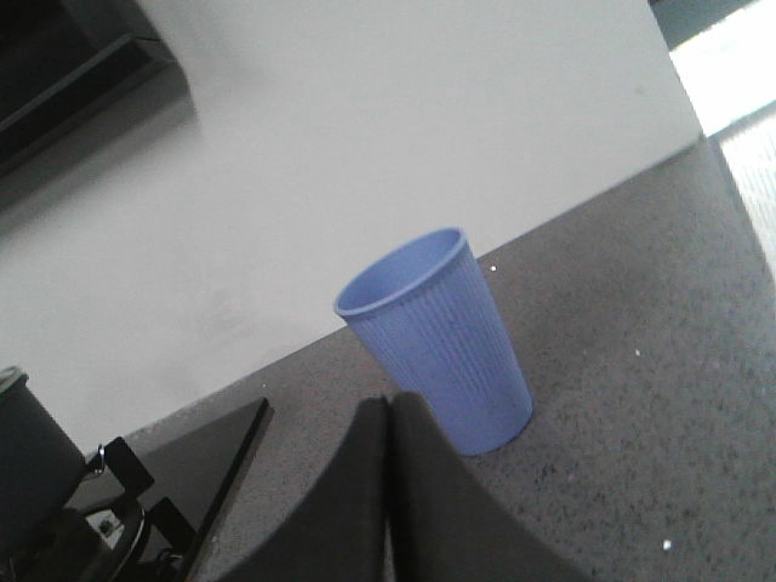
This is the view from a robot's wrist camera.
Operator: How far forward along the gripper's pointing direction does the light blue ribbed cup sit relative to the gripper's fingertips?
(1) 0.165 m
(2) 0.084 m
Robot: (1)
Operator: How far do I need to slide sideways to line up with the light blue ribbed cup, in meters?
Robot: 0.016 m to the right
